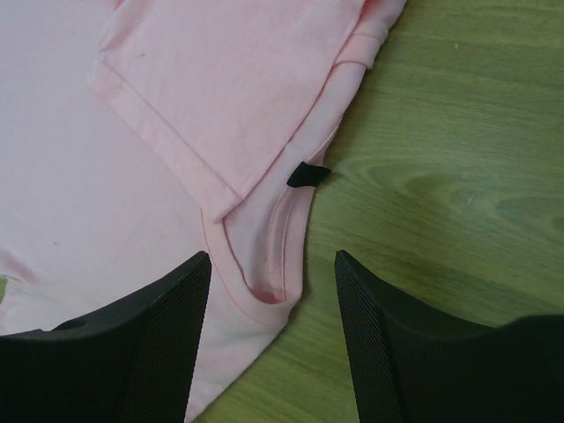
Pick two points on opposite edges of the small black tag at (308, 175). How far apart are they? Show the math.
True span: about 1.4 cm
Edges: (306, 186), (312, 164)
Span in pixels = sqrt((312 - 306)^2 + (186 - 164)^2) = 23 px
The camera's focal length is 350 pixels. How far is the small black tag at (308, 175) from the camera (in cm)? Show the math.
Depth = focal length * true span / span in pixels = 350 * 1.4 / 23 = 21.3 cm
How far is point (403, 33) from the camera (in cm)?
19.2
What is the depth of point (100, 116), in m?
0.274
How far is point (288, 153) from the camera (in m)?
0.218
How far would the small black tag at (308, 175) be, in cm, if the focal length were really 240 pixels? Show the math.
Depth = focal length * true span / span in pixels = 240 * 1.4 / 23 = 14.6 cm
